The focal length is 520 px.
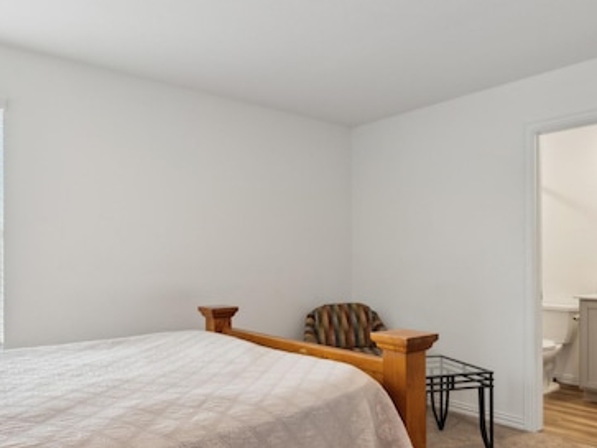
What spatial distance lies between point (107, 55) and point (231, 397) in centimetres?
231

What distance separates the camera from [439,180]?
404cm

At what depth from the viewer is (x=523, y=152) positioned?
3528 millimetres

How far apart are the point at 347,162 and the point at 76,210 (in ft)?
7.92

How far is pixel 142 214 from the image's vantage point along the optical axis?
3.43m

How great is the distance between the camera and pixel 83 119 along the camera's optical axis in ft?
10.6

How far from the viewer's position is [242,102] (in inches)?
158

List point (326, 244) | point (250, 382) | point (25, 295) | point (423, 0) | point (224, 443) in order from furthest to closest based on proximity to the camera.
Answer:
point (326, 244) > point (25, 295) > point (423, 0) > point (250, 382) > point (224, 443)

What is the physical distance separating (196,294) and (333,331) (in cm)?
114

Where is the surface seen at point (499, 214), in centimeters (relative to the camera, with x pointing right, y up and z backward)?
(139, 6, -364)

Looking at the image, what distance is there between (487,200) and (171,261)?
224cm

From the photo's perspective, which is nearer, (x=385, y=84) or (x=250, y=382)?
(x=250, y=382)

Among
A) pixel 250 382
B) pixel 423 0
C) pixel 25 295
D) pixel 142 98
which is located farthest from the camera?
pixel 142 98

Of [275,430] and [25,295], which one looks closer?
[275,430]

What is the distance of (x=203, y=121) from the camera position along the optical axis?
378cm

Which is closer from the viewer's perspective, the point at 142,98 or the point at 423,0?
the point at 423,0

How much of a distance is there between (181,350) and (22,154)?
5.01ft

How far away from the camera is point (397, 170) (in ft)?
14.3

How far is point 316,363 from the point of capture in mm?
2081

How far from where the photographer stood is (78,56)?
10.3 feet

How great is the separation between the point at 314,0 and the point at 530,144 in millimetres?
1825

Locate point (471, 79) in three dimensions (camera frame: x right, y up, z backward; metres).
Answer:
(1.14, 0.94, -3.55)

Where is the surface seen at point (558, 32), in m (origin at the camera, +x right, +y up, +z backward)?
(1.36, 1.00, -2.84)
